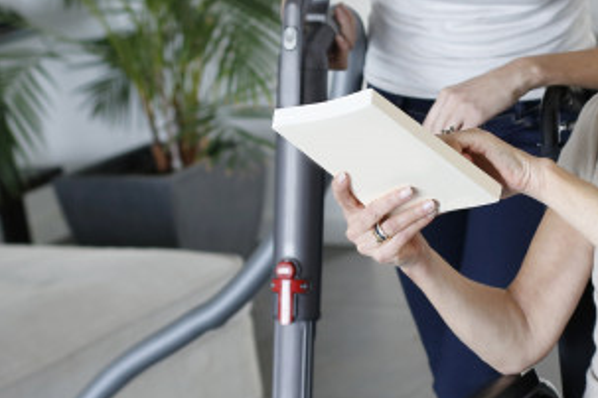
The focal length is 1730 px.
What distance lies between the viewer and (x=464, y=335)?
1829mm

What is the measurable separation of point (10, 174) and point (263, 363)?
2.58ft

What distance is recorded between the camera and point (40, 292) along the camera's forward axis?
3.35 metres

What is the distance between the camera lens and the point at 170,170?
14.4 ft

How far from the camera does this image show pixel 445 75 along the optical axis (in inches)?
88.5

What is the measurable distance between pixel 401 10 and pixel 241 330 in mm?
1243

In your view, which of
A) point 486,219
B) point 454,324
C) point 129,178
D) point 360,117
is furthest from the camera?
point 129,178

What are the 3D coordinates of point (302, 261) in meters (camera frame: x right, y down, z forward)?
(0.00, 0.07, 1.92)

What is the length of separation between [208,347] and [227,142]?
1.08 metres

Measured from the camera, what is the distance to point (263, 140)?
422cm

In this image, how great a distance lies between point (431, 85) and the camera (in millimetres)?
2266

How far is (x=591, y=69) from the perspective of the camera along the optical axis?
6.61 feet

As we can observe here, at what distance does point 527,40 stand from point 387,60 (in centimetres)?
20

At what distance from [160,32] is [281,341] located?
2372 mm

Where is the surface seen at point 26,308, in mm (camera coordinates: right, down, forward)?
(-510, 206, 3263)

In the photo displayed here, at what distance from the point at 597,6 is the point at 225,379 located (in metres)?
3.92

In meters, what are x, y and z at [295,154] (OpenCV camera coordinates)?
(0.00, -0.05, 1.90)

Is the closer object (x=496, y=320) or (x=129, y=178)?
(x=496, y=320)

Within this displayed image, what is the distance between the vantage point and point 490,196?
5.04ft

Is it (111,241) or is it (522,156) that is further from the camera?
(111,241)

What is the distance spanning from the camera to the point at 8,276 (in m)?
3.48

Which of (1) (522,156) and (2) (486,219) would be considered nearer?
(1) (522,156)

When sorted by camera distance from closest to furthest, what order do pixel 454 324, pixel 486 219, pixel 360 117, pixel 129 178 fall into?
pixel 360 117 < pixel 454 324 < pixel 486 219 < pixel 129 178
